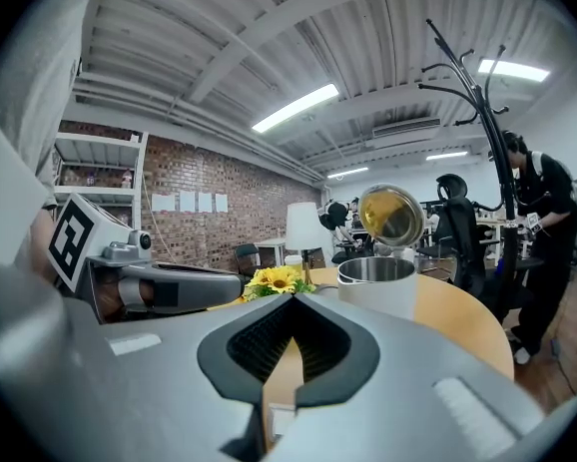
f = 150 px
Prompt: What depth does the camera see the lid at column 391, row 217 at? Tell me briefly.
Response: It's about 0.24m away.

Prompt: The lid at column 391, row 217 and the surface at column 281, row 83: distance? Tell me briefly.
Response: 2.39m

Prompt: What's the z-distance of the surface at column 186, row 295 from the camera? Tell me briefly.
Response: I'd say 0.10m.

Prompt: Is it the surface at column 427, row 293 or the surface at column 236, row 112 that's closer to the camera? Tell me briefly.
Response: The surface at column 427, row 293 is nearer.

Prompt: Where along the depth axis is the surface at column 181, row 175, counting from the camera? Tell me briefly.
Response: About 1.78m from the camera.

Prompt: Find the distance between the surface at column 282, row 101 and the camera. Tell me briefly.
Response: I'd say 1.89m.

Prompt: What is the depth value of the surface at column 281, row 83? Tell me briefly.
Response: Around 1.53m.

